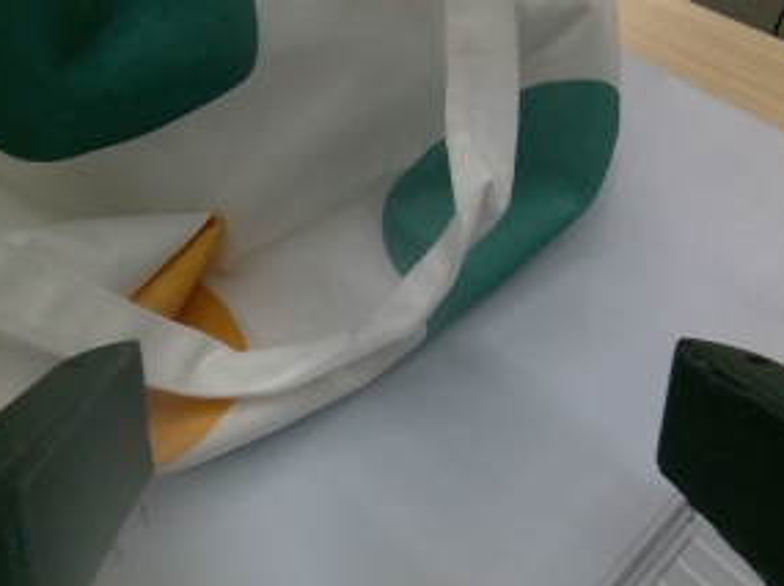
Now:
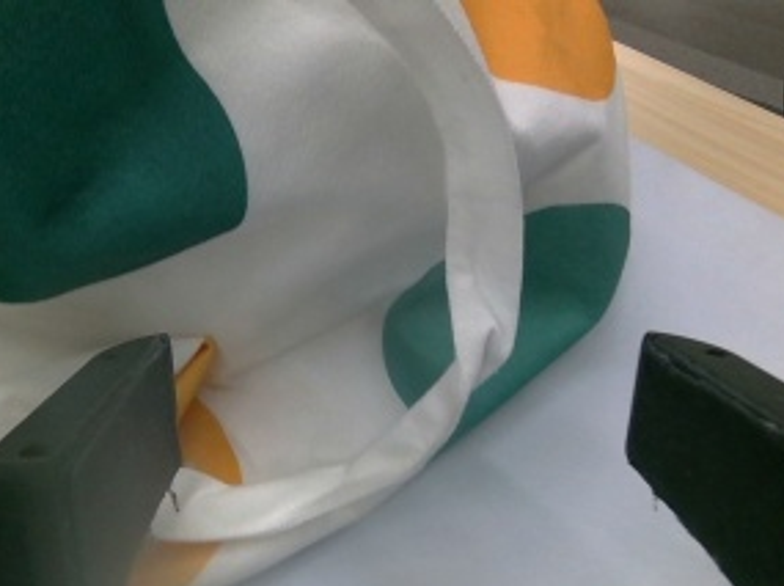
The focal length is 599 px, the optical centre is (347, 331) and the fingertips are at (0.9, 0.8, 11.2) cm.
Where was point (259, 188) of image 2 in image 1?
[269, 32]
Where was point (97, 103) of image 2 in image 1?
out of view
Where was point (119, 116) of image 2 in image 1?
out of view
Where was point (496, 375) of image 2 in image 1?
[494, 232]
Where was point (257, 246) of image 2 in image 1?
[265, 102]
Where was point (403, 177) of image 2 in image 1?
[404, 36]
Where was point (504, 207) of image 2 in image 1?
[501, 60]
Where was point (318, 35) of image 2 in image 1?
out of view
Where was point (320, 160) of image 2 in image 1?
[326, 11]
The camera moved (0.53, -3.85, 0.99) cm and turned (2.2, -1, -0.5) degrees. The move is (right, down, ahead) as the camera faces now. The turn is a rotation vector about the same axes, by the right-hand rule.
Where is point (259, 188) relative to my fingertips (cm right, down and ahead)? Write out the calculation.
Same point in image 1: (269, 32)
Lens distortion: small
With the camera's turn undone = (269, 32) rotated by (-2.2, 1, 0.5) degrees = (283, 60)
Disparity in y = 60 - 188 = -128 px
Pixels from centre = 60 - 331 = -271 px
Depth = (focal length * move down - pixels from centre * move ahead) / disparity = (599 * (-3.85) - (-271) * 0.99) / (-128) = (-2306.15 - (-268.29)) / (-128) = -2037.86 / (-128) = 15.9 cm
Right of the camera = (x - centre x) * depth / focal length = (259 - 347) * 15.9 / 599 = -2.3 cm
Down from the camera = (y - centre y) * depth / focal length = (188 - 331) * 15.9 / 599 = -3.8 cm
From the fingertips = (right, down, depth) - fingertips = (-2.3, -3.8, 15.9) - (0.9, 0.8, 11.2) = (-3.2, -4.6, 4.7) cm
Between the fingers? no
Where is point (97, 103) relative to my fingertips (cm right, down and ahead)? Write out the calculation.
Same point in image 1: out of view, so can't triangulate
Depth by eye: about 13.9 cm
Right of the camera = (x - centre x) * depth / focal length = (97 - 347) * 13.9 / 599 = -5.8 cm
Down from the camera = (y - centre y) * depth / focal length = (103 - 331) * 13.9 / 599 = -5.3 cm
From the fingertips = (right, down, depth) - fingertips = (-5.8, -5.3, 13.9) - (0.9, 0.8, 11.2) = (-6.7, -6.1, 2.7) cm
Between the fingers? no
